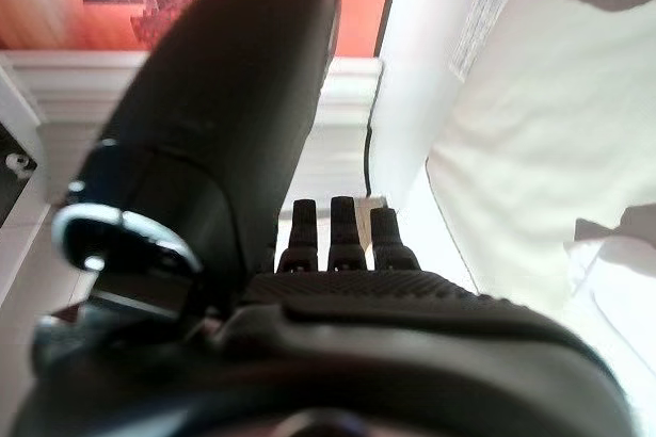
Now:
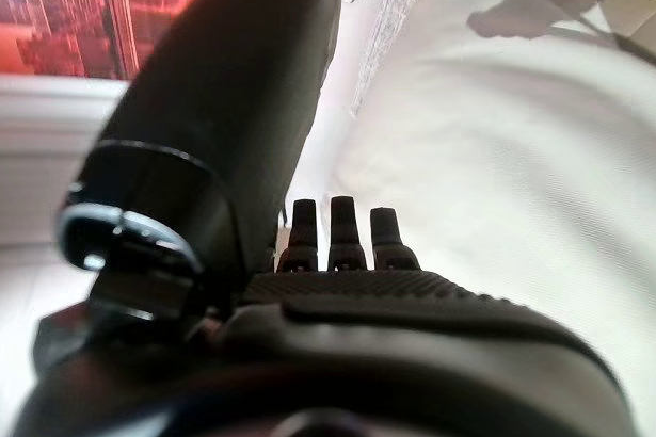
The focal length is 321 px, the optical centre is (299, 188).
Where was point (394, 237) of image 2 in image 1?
on the gripper
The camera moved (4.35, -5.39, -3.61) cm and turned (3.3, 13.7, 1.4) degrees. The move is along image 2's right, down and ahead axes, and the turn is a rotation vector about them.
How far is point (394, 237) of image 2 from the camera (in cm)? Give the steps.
In image 1: it moves with the camera, so can't triangulate
Estimated depth ≈ 12.8 cm
